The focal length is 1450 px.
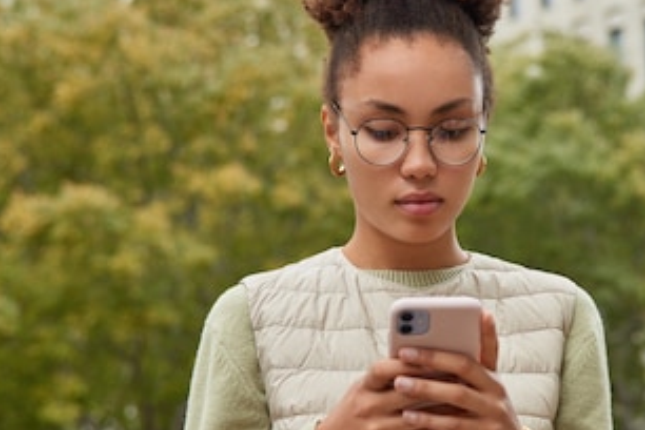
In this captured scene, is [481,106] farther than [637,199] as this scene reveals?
No

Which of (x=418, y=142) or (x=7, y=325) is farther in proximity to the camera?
(x=7, y=325)

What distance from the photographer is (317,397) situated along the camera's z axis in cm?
211

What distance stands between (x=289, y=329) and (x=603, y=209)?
19.9 m

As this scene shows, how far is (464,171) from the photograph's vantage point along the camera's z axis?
83.2 inches

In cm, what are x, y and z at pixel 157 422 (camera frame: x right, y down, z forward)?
(-222, 279, 1960)

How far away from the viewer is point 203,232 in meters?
17.7

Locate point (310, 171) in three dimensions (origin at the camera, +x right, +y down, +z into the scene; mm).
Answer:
(-140, -531, 17905)

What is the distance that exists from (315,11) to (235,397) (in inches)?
24.3

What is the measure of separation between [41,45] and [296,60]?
3137 millimetres

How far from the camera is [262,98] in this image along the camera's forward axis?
17901mm

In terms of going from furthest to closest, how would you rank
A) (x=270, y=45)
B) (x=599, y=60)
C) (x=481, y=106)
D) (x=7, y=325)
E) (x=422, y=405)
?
(x=599, y=60) → (x=270, y=45) → (x=7, y=325) → (x=481, y=106) → (x=422, y=405)

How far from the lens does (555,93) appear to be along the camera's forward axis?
22680 millimetres

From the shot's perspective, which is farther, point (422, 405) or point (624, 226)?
point (624, 226)

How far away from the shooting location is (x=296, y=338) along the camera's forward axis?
215cm

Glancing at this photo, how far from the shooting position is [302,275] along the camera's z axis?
2.23 m

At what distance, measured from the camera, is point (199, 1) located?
19558 mm

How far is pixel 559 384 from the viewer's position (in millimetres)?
2179

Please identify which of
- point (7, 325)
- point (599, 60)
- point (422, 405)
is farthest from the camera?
point (599, 60)

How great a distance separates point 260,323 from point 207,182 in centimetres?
1506

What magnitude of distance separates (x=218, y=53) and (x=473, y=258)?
16.2 metres

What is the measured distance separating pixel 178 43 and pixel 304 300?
15.8m

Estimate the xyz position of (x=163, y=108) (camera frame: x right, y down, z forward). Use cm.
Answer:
(-195, -130, 1801)
